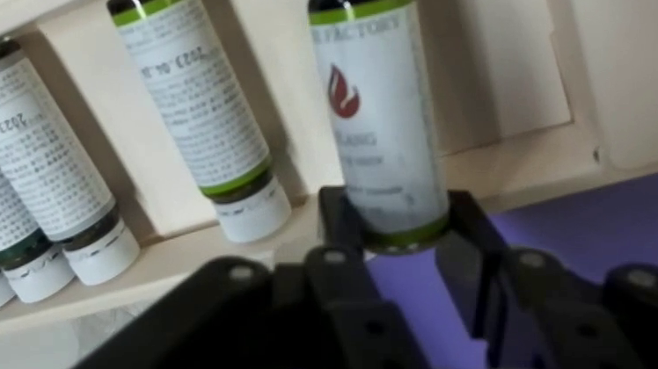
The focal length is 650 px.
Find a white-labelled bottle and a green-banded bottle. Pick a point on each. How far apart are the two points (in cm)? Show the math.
White-labelled bottle: pixel (380, 103), depth ~ 14.4 cm
Green-banded bottle: pixel (195, 91), depth ~ 17.0 cm
Gap across the image ~ 4.5 cm
Depth gap = 17.0 - 14.4 = 2.6 cm
Distance = sqrt(gap across the image**2 + depth gap**2) = sqrt(4.5**2 + 2.6**2) = 5.2 cm
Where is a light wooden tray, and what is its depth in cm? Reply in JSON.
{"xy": [648, 7], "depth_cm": 14.1}
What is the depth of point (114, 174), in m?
0.212
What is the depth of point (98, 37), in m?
0.194
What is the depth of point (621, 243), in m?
0.202
